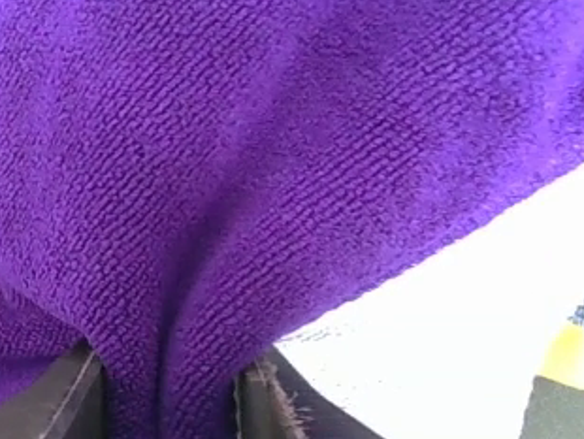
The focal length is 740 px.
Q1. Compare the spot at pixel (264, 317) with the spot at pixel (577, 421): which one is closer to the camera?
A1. the spot at pixel (264, 317)

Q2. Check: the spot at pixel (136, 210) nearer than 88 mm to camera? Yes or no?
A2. no

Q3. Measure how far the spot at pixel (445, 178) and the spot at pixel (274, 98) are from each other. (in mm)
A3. 30 mm

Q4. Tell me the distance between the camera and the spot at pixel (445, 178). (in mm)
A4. 117 mm

